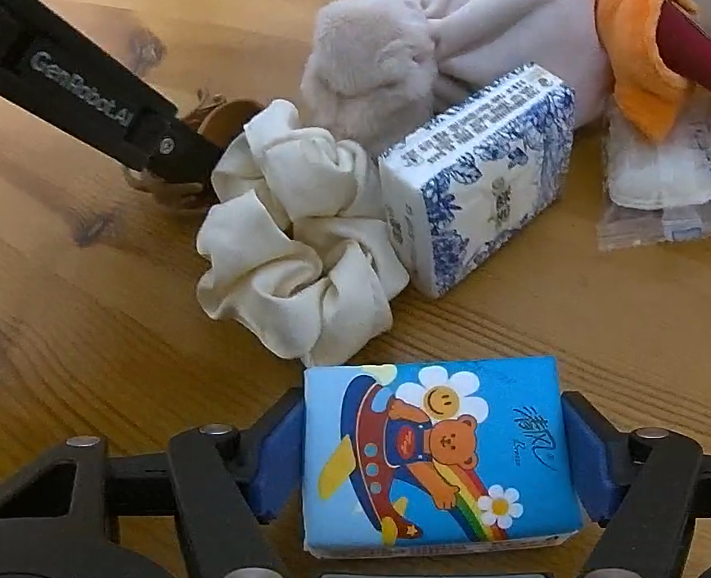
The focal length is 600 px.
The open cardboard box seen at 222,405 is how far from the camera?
This photo doesn't show any open cardboard box.
Find the blue-and-white tissue pack. Give the pixel, then the depth in centimetres.
483,173, 16.1 centimetres
Along the viewing direction, how far away is the blue cartoon tissue pack seen at 438,460?
11.4 centimetres.
Point to the cream scrunchie, then give the depth in centimetres.
299,235, 17.3 centimetres
